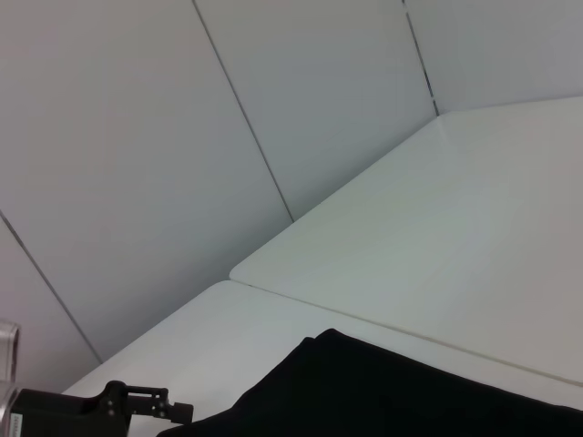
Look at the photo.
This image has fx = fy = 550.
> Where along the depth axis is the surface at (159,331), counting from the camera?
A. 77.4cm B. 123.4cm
A.
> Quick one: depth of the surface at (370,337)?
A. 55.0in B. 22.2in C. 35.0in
B.
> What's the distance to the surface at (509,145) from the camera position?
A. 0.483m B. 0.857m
B.
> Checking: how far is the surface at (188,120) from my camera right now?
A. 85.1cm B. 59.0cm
A.
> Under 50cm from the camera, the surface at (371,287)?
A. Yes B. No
B.
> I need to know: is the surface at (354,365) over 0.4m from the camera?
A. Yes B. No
A.
